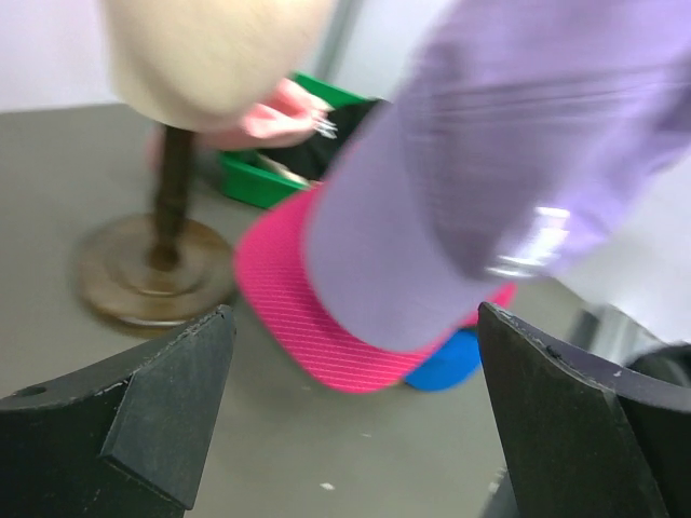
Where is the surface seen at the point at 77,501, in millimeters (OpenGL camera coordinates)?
(-46, -41, -70)

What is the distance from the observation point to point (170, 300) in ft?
1.297

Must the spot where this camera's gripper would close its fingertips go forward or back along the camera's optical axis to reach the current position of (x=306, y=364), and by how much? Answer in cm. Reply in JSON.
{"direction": "forward", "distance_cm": 14.6}

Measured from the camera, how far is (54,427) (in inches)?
2.45

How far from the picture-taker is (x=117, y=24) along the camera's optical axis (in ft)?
0.679

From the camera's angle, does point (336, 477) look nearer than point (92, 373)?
No

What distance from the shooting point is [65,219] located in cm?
44.2

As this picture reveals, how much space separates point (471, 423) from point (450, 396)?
3.4 cm

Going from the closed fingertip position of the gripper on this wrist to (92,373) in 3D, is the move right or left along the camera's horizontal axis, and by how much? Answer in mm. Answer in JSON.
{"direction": "left", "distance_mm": 54}

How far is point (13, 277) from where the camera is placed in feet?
1.236

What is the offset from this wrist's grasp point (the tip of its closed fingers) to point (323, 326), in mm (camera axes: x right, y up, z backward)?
(-21, -28, -150)

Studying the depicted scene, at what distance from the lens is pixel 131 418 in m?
0.083

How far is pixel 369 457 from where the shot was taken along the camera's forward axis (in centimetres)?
38.4

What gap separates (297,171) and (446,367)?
1.141ft

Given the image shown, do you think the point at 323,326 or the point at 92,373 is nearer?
the point at 92,373

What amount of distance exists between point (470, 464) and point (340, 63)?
31.36 inches

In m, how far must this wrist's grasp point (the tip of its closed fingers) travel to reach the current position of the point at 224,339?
0.045

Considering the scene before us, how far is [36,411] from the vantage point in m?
0.059

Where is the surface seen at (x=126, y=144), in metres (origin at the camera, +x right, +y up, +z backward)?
(-0.303, 0.156, -0.565)

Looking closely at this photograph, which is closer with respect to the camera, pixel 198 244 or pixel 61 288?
pixel 61 288

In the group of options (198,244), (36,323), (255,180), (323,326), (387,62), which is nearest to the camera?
(323,326)

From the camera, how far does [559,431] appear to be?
88 mm

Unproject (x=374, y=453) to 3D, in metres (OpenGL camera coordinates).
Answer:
(0.021, -0.180, -0.388)

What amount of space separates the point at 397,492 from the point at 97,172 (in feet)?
1.602

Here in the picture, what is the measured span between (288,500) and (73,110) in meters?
0.570

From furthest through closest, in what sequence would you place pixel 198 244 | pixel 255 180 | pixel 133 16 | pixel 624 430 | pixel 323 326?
pixel 255 180 > pixel 198 244 > pixel 323 326 > pixel 133 16 > pixel 624 430

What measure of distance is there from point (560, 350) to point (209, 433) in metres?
0.101
